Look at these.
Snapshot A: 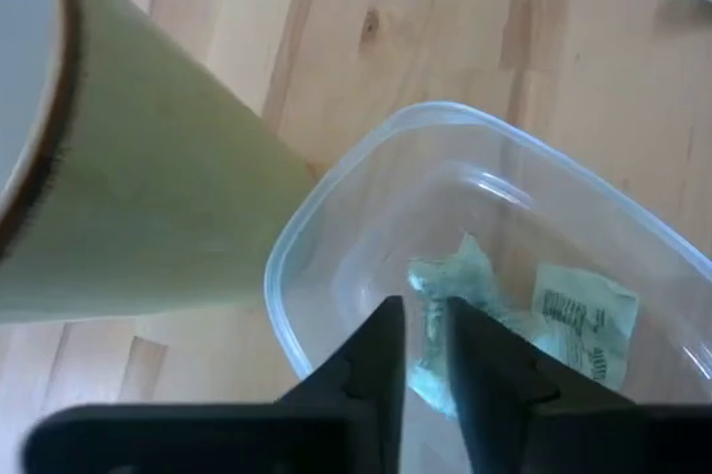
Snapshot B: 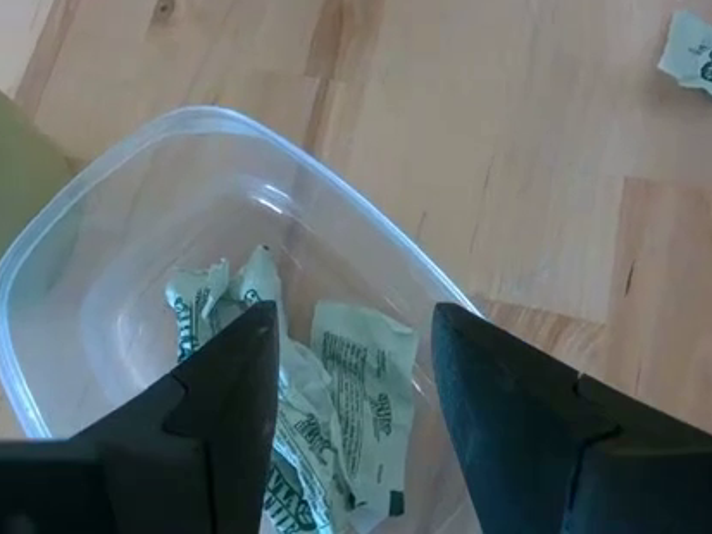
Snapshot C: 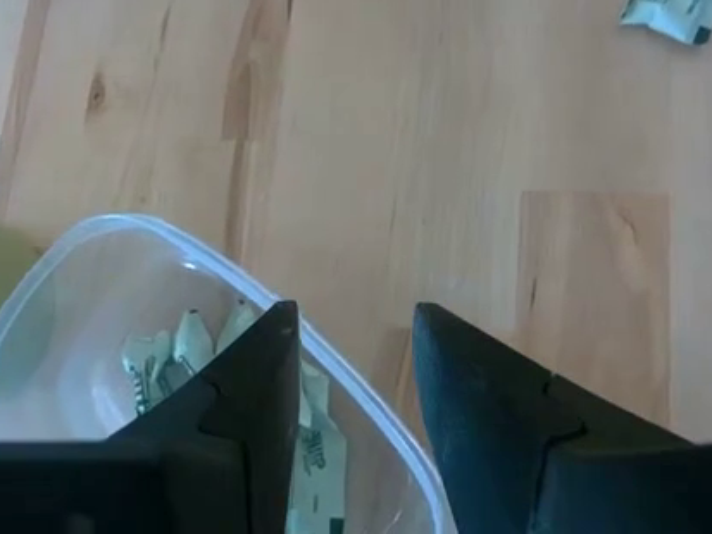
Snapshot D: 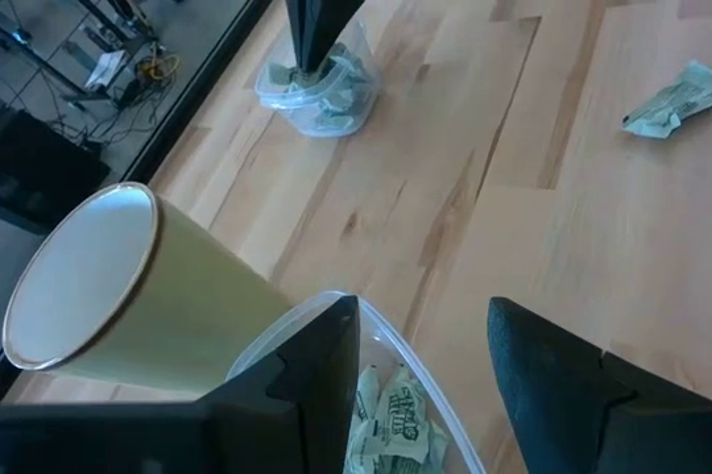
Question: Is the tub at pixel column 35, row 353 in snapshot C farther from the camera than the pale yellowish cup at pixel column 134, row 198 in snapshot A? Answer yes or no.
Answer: Yes.

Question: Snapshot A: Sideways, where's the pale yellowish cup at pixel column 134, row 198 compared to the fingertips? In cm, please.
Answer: Left 6.5 centimetres.

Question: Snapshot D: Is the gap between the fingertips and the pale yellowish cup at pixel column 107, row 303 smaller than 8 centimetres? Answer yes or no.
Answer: No.

